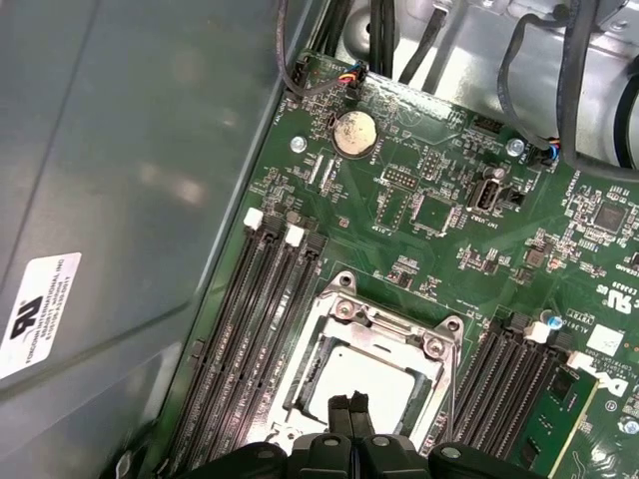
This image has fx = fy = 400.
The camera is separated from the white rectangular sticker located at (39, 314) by 0.09 m.
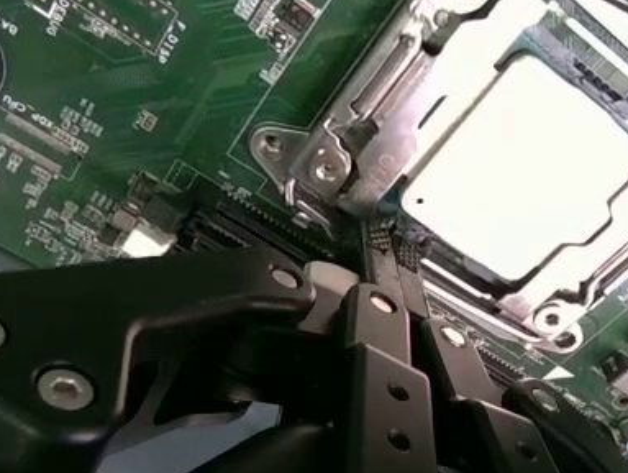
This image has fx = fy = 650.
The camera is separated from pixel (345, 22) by 0.13 m.
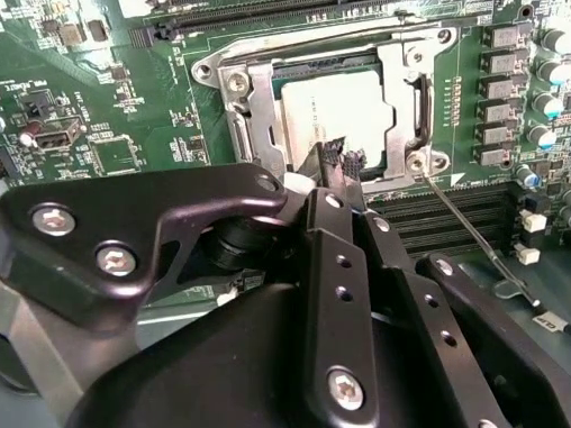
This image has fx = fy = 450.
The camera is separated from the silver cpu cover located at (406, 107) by 0.18 m.
